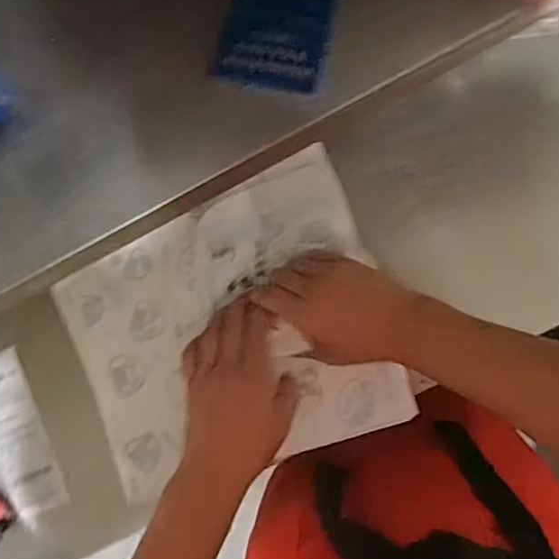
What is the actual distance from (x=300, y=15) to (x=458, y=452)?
1.417 ft

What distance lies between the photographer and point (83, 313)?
577mm

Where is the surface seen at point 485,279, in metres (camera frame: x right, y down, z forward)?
(0.307, 0.000, 0.888)

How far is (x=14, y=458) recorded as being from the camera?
2.030ft

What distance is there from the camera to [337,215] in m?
0.547

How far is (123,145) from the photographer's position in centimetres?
34.2

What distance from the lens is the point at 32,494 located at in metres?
0.613

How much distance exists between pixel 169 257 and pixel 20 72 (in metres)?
0.264

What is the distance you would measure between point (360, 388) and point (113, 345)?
239 mm

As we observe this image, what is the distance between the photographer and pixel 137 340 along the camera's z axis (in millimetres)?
576

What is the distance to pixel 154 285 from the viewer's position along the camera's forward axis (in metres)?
0.576

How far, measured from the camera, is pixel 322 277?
1.639 ft

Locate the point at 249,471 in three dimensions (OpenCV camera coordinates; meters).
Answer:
(-0.023, 0.150, 0.464)

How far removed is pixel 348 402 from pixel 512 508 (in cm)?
15.7

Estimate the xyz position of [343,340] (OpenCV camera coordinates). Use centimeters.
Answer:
(5.3, 5.0, 48.5)

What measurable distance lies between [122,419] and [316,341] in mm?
212

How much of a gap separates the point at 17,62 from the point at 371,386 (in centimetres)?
37.9

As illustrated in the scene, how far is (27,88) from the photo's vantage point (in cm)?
32.9
